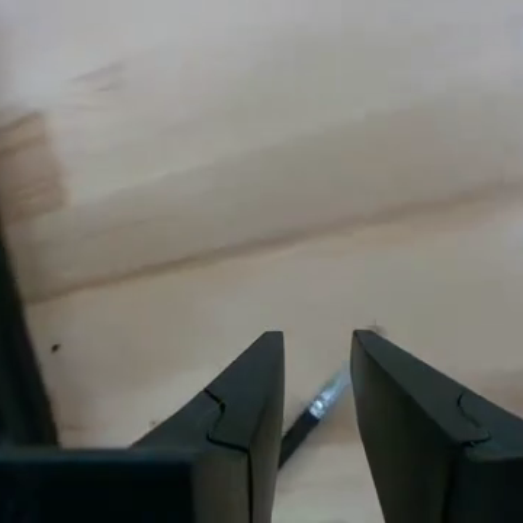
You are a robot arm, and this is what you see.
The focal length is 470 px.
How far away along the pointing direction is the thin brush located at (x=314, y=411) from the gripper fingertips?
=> 3.7 cm
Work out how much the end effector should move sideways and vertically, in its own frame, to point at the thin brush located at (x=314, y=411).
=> 0.3 cm to the right and 4.6 cm down
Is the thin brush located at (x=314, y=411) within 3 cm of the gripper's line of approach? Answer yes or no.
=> No
